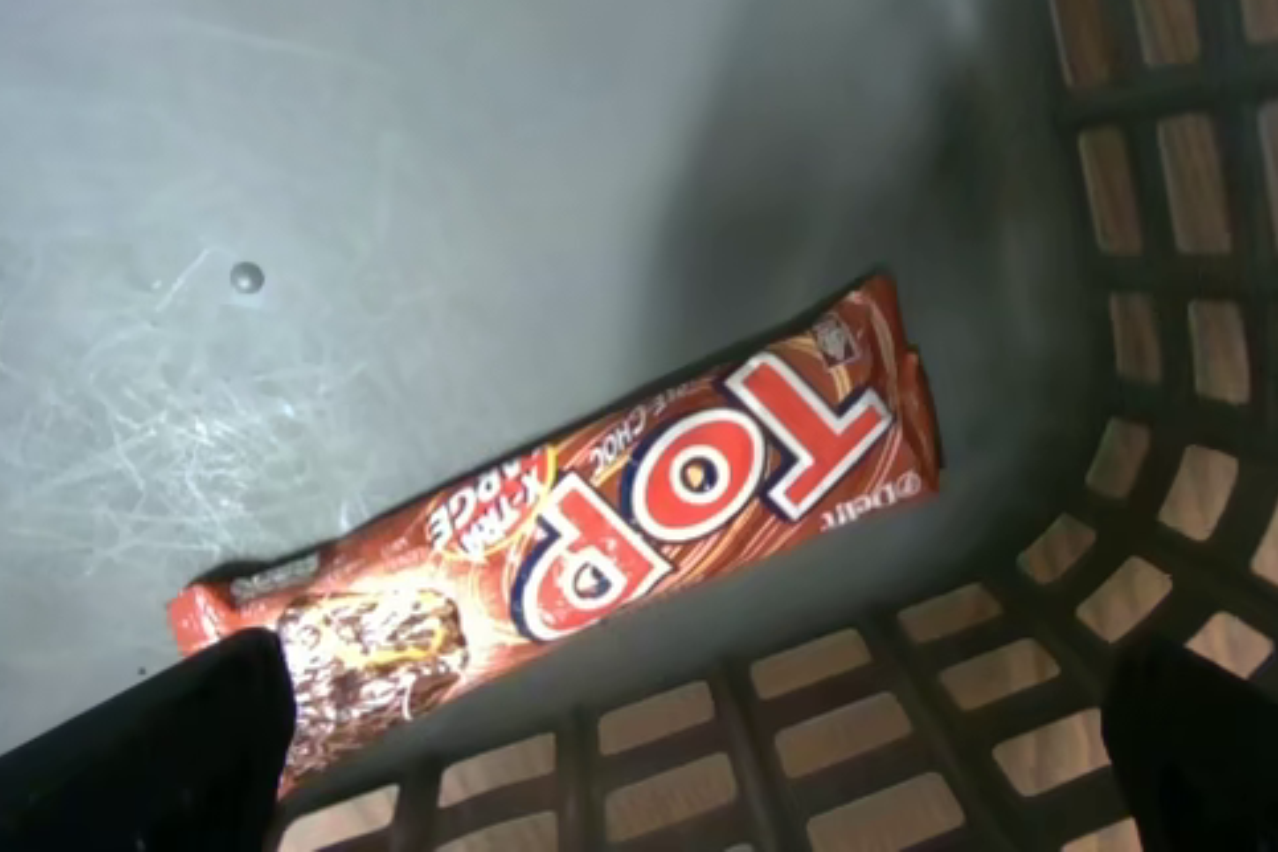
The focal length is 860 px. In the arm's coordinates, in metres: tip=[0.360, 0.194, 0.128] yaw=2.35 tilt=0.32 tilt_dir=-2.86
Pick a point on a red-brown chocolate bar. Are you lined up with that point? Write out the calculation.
Red-brown chocolate bar: at (636, 522)
Going straight down, the gripper lands at: (617, 454)
Gap right in the picture: about 0.004 m
Gap up in the picture: about -0.015 m
Picture right, in the arm's axes = (cos(yaw), sin(yaw)) = (cos(2.35), sin(2.35)) = (-0.703, 0.711)
Picture up, in the arm's axes = (-sin(yaw), cos(yaw)) = (-0.711, -0.703)
Move = gap right * picture right + gap up * picture up = 0.004 * (-0.703, 0.711) + (-0.015) * (-0.711, -0.703) = (0.008, 0.013) m
Goal = tip + move = (0.360, 0.194) + (0.008, 0.013) = (0.368, 0.207) m
Distance to move = sqrt(0.008^2 + 0.013^2) = 0.015 m
Lined up (within 0.02 m)? 0.015 < 0.02, so yes
